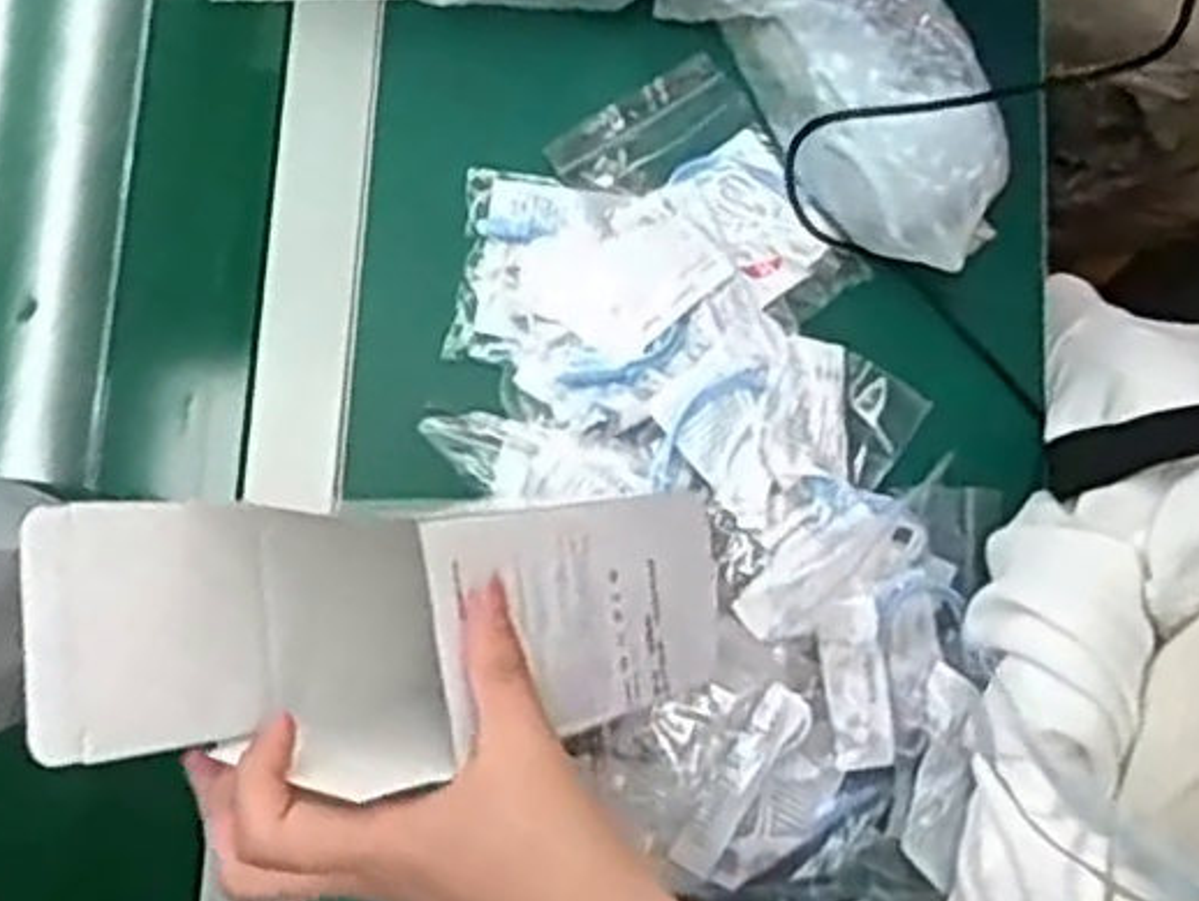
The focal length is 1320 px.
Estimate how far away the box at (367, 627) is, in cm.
40.4
